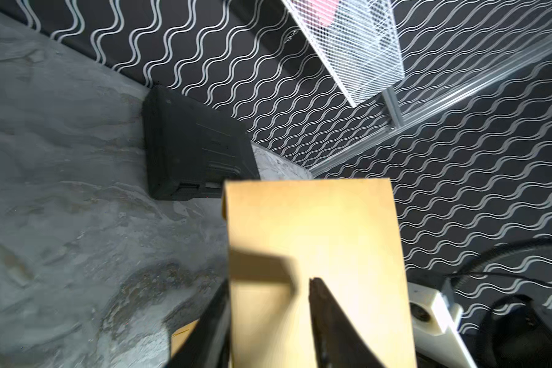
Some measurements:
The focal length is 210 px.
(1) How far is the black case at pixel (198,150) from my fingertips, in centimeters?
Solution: 31.4 cm
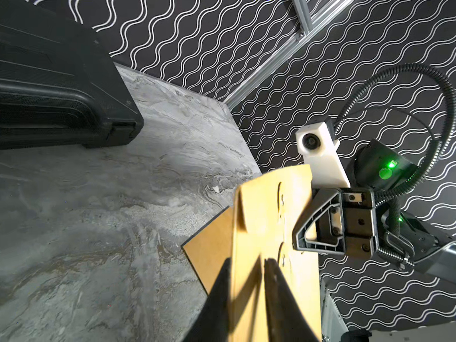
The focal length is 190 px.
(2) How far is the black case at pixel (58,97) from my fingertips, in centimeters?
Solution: 29.0 cm
